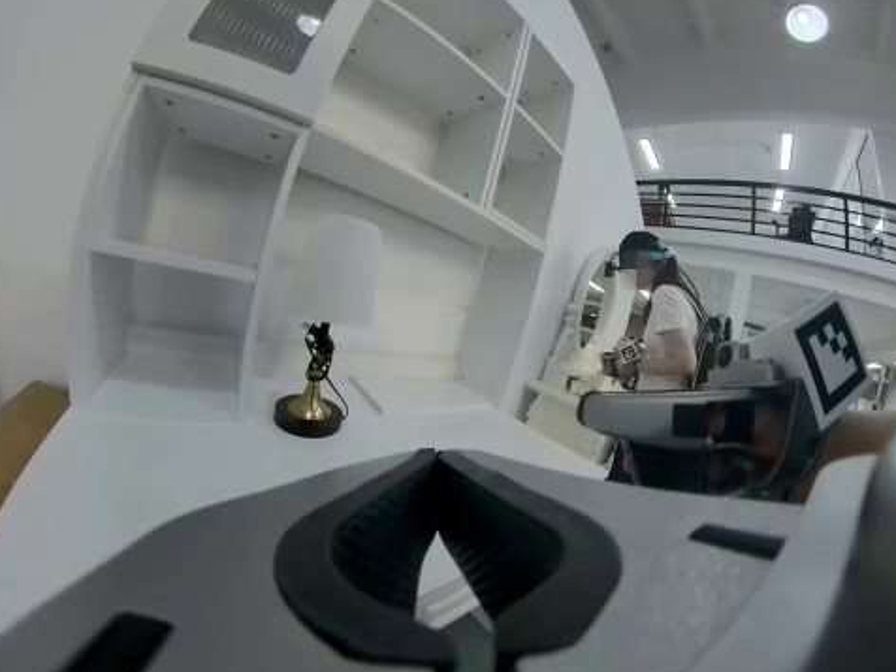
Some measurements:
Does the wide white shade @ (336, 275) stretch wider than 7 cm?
yep
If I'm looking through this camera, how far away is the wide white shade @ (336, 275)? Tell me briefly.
Estimated at 42.2 cm.
